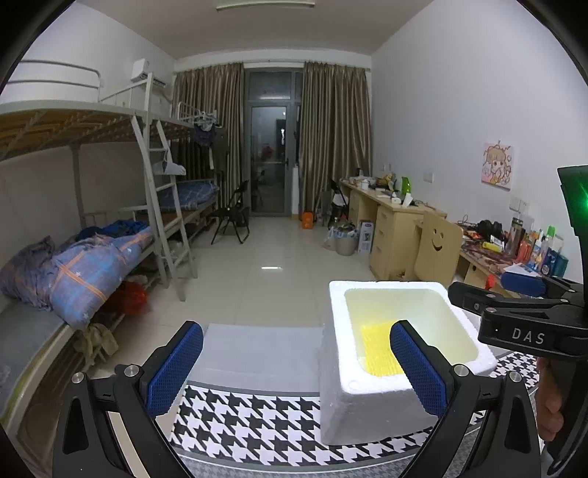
Prompt: The surface at [186, 267] nearer to the lens than the surface at [470, 163]? Yes or no?
Response: No.

Prompt: What is the depth value of the surface at [114, 166], in m?
Response: 1.84 m.

Prompt: Camera distance of the surface at [257, 312], in m?
Response: 1.61 m.

Prompt: In the actual world, the surface at [467, 124] is how far from the surface at [314, 78], in m?
Response: 2.62 m.

